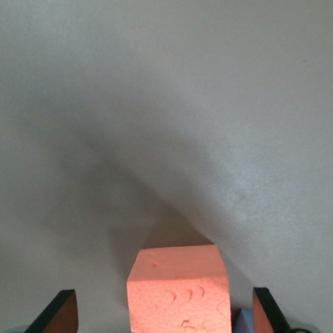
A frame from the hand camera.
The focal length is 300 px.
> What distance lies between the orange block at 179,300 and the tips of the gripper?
That's about 0.011 meters.
